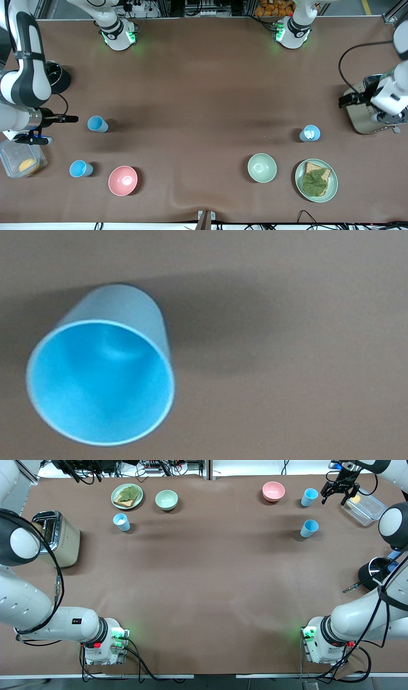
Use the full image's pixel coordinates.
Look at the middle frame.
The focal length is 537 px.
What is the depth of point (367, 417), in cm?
38.8
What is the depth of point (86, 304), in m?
0.31
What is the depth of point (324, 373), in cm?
37.2
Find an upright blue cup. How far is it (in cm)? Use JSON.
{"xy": [101, 369], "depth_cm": 34.9}
